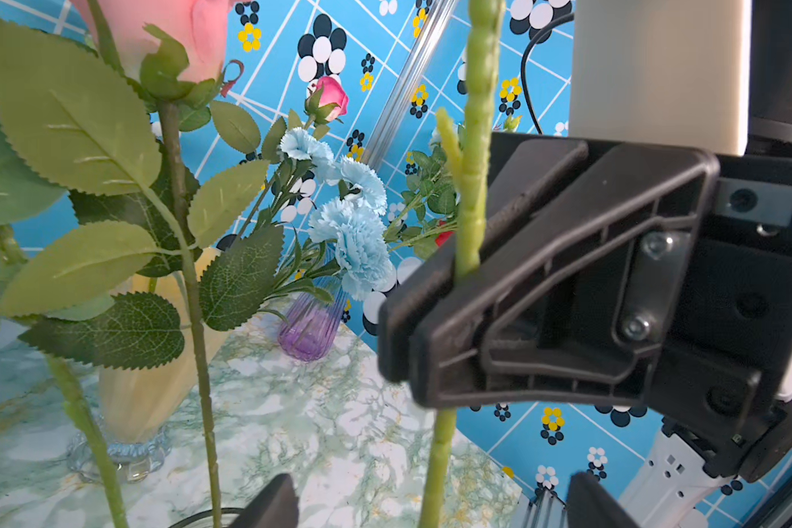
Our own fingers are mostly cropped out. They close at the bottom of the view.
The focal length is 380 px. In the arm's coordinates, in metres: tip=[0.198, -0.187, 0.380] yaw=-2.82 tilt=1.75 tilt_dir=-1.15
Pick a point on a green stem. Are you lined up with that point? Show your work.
Green stem: pixel (169, 111)
Going straight down, the gripper lands at: (425, 492)
Gap right in the picture ≈ -0.132 m
Gap up in the picture ≈ 0.081 m
Picture right, in the arm's axes = (cos(yaw), sin(yaw)) = (cos(-2.82), sin(-2.82)) = (-0.949, -0.316)
Picture up, in the arm's axes = (-sin(yaw), cos(yaw)) = (0.316, -0.949)
Move = gap right × picture right + gap up × picture up = -0.132 × (-0.949, -0.316) + 0.081 × (0.316, -0.949) = (0.151, -0.035) m
New position = tip + move = (0.198, -0.187) + (0.151, -0.035) = (0.349, -0.222) m
Length of the move = √(0.151² + (-0.035)²) = 0.155 m
Lined up (within 0.02 m)? 0.155 ≥ 0.02, so no
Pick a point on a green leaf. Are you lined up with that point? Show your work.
Green leaf: pixel (71, 111)
Going straight down, the gripper lands at: (425, 492)
Gap right in the picture ≈ -0.133 m
Gap up in the picture ≈ 0.040 m
Picture right, in the arm's axes = (cos(yaw), sin(yaw)) = (cos(-2.82), sin(-2.82)) = (-0.949, -0.316)
Picture up, in the arm's axes = (-sin(yaw), cos(yaw)) = (0.316, -0.949)
Move = gap right × picture right + gap up × picture up = -0.133 × (-0.949, -0.316) + 0.040 × (0.316, -0.949) = (0.139, 0.004) m
New position = tip + move = (0.198, -0.187) + (0.139, 0.004) = (0.337, -0.183) m
Length of the move = √(0.139² + 0.004²) = 0.139 m
Lined up (within 0.02 m)? 0.139 ≥ 0.02, so no
